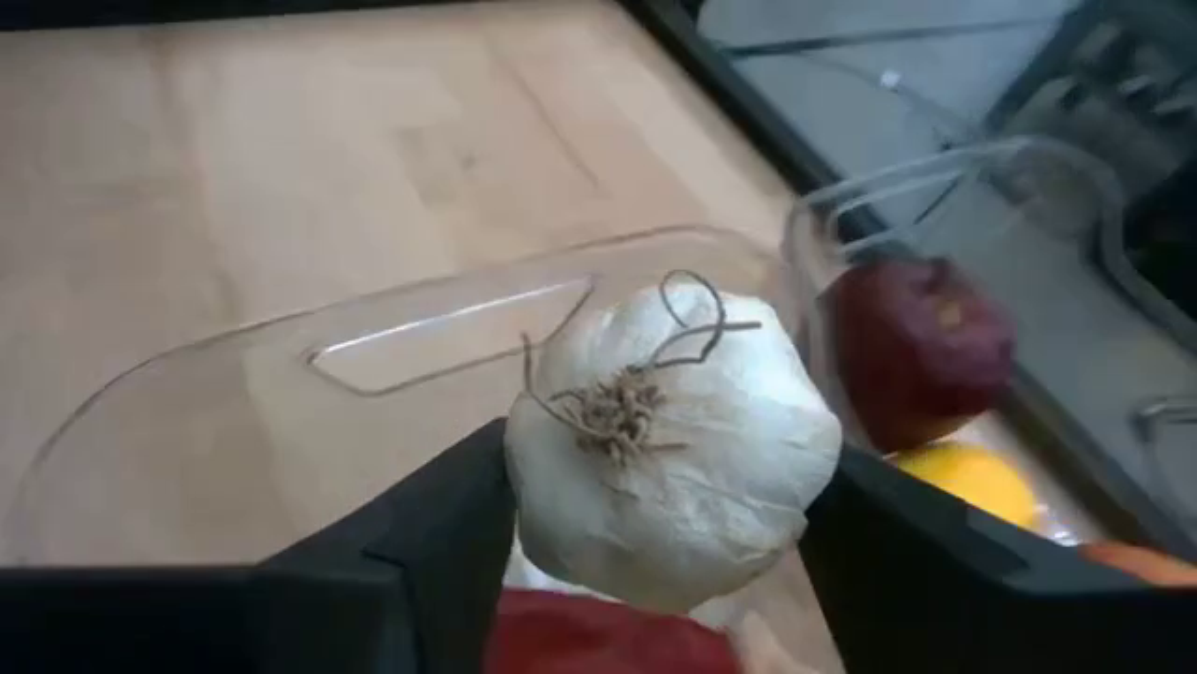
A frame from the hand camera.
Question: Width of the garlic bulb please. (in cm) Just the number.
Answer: 5.0

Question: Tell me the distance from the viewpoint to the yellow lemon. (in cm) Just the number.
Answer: 21.5

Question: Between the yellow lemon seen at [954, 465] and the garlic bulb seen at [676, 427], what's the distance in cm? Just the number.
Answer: 17.6

